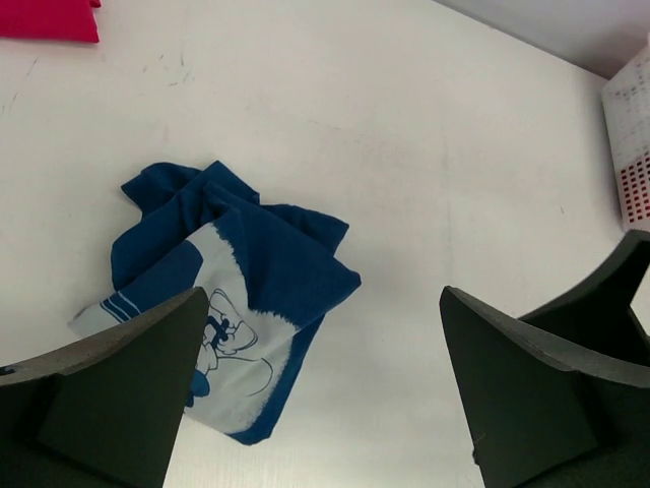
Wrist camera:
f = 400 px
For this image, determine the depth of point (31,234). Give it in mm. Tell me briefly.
Relative to the camera, point (31,234) sits at a depth of 326 mm.
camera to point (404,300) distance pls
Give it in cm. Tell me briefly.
From where the picture was taken, point (404,300) is about 43.5 cm away.
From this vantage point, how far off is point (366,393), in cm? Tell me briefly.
The depth of point (366,393) is 39.4 cm.
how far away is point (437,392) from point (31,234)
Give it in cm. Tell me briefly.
A string stretched from point (31,234) to point (437,392) would measure 40.8 cm.
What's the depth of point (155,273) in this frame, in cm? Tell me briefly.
The z-distance from the camera to point (155,273) is 30.0 cm.
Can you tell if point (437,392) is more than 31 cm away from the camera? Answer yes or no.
yes
